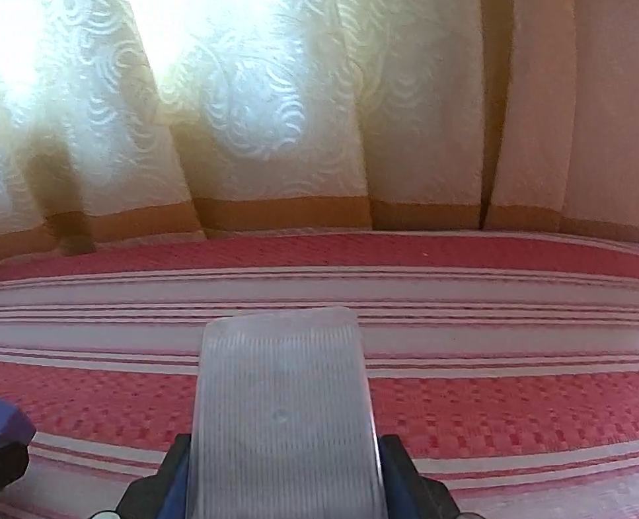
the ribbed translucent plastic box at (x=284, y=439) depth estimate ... 100 millimeters
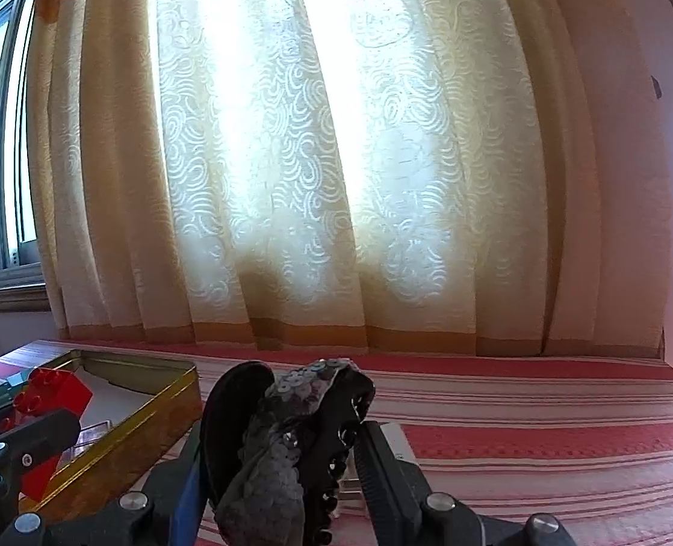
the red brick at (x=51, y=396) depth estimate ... 122 millimeters
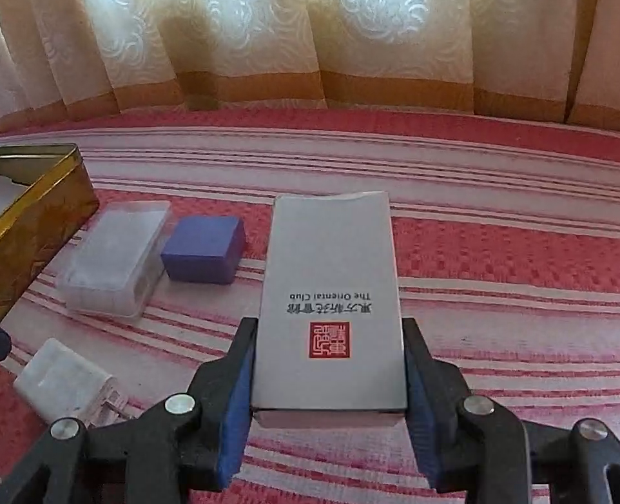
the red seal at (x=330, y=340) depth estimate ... 104 millimeters
